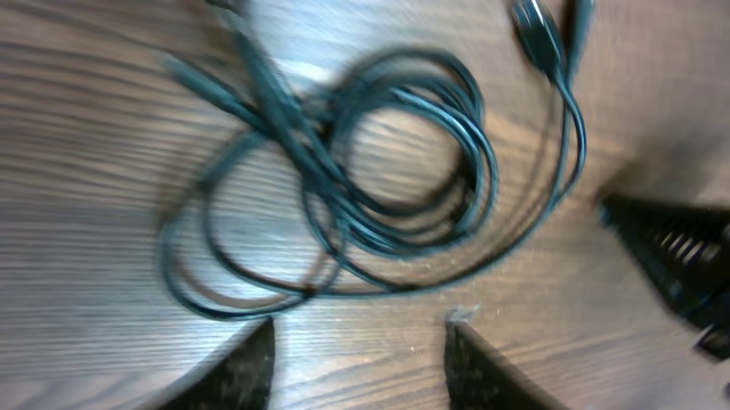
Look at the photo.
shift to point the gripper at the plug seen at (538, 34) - right 9cm, up 7cm
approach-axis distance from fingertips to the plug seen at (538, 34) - 14cm
